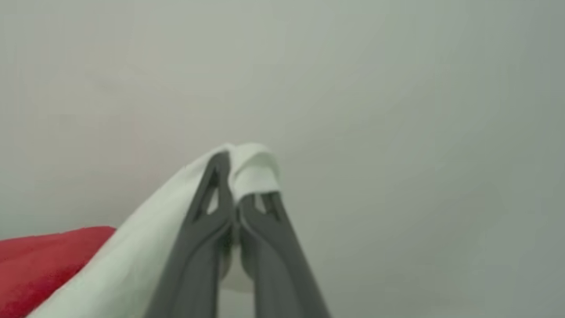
Point <449, 248> and point <406, 12>: which one is nearer to the camera?
Point <406, 12> is nearer.

Is the distance from the camera to point <31, 41> smaller than the distance from the camera to point <415, 211>?
Yes.

Depth reading at point <558, 183> (cm)?
The camera is 28.7cm from point <558, 183>.

Estimate the distance from the camera to point <203, 93>. Answer in cm.
Estimated at 25.6cm.

Is point <555, 118> less than 10cm from the camera?
No.

